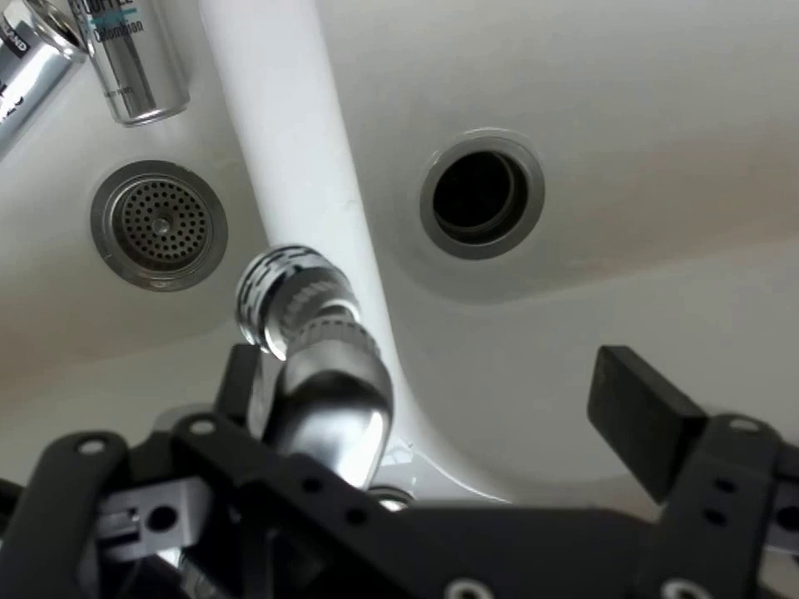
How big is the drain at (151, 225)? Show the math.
Physical size ≈ 11.4 cm
Opposite edges: (91, 225), (225, 225)
Size in the image = 225 − 91 = 134 px
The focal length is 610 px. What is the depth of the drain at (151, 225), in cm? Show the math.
Depth = focal length × physical size ÷ size in the image = 610 × 11.4 ÷ 134 = 51.9 cm
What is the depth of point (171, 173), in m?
0.506
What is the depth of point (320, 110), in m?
0.294
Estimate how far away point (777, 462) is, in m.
0.107
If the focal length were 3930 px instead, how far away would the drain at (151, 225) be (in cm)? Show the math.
Depth = focal length × physical size ÷ size in the image = 3930 × 11.4 ÷ 134 = 334.3 cm
